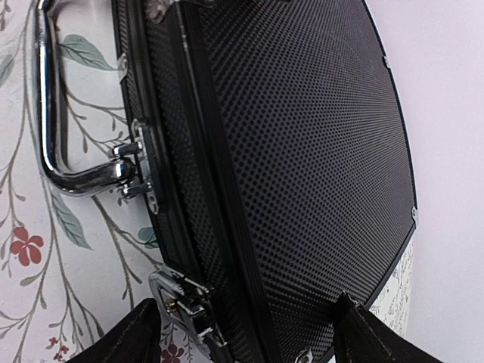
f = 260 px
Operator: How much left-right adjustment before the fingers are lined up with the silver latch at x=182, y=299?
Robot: Left 2.1cm.
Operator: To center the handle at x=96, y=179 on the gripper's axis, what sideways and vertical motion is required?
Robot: Left 5.2cm, up 5.3cm.
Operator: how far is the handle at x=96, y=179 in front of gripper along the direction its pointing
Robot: 1.0cm.
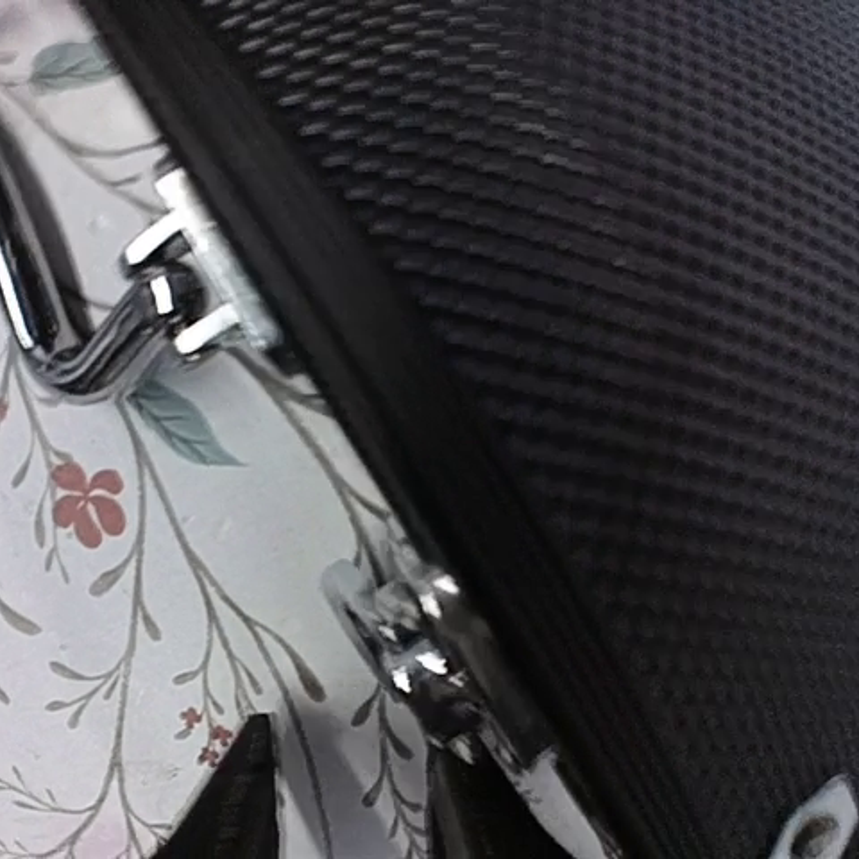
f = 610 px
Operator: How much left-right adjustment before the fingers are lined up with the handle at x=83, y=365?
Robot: Left 4.6cm.
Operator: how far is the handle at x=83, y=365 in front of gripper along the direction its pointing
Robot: 3.0cm.
